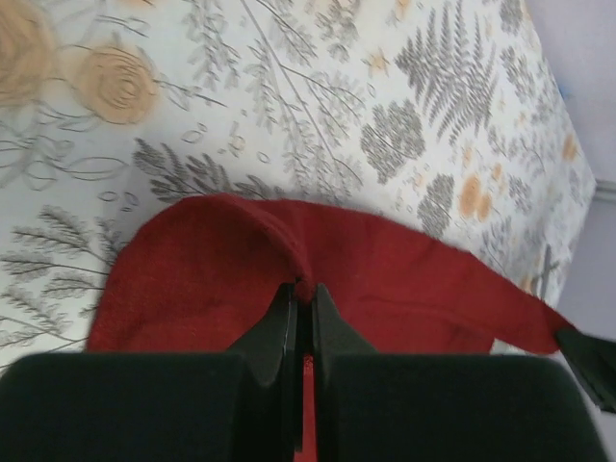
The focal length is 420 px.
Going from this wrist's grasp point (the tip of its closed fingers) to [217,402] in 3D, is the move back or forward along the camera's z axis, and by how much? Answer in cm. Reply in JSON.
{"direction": "back", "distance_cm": 11.6}

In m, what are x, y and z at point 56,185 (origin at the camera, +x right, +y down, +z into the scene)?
(-0.087, -0.016, 0.143)

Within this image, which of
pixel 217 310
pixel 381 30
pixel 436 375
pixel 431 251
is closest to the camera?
pixel 436 375

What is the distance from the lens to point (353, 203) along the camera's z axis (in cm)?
26.1

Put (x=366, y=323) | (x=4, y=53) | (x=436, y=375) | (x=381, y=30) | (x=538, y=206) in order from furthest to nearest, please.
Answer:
1. (x=538, y=206)
2. (x=366, y=323)
3. (x=381, y=30)
4. (x=4, y=53)
5. (x=436, y=375)

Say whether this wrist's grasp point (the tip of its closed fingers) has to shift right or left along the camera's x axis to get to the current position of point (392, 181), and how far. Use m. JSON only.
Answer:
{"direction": "right", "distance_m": 0.059}

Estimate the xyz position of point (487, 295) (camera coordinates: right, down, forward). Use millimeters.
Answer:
(189, 69, 432)

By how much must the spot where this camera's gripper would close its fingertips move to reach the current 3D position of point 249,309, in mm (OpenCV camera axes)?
(-30, 21, 69)

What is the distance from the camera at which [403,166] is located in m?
0.291

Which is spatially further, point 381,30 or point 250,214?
point 381,30

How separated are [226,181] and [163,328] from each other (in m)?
0.075

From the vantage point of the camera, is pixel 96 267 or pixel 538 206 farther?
pixel 538 206

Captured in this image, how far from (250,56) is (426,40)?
5.80 inches

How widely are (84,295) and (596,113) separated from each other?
61.2cm

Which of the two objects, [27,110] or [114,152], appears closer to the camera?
[27,110]

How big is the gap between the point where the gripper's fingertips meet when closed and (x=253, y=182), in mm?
73

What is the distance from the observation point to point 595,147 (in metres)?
0.625

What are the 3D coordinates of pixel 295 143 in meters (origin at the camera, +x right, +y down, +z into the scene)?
(-0.006, -0.045, 0.216)

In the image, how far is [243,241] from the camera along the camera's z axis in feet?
0.666

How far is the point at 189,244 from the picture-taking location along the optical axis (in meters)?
0.186

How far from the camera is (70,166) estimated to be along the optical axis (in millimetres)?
145

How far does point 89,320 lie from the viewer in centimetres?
16.1

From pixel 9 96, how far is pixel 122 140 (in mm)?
36

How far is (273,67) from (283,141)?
35mm

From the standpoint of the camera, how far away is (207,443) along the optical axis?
0.030m

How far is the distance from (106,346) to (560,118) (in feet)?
1.827

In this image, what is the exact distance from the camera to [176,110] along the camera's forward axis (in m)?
0.167
